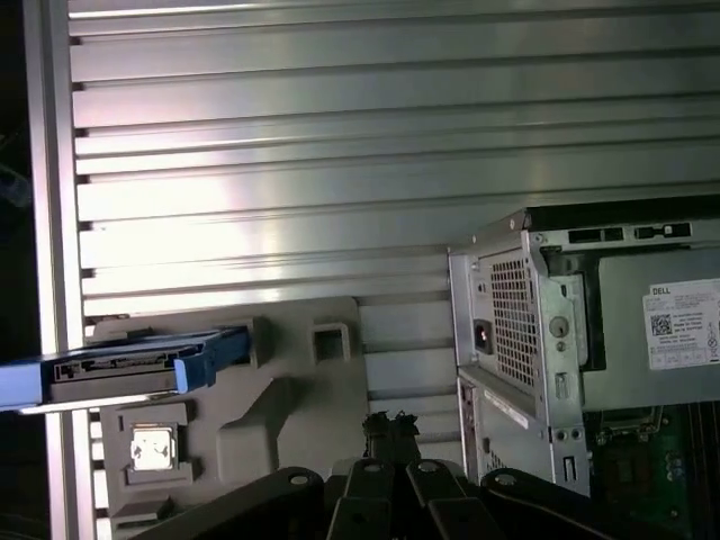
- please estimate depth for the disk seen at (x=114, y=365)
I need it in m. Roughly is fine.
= 0.21
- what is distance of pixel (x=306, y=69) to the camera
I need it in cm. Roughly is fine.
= 38
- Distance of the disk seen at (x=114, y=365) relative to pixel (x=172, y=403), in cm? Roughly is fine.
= 15
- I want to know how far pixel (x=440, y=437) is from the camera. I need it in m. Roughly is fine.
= 0.37
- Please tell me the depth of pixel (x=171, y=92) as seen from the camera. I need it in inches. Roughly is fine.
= 15
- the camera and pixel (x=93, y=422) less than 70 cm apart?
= Yes.
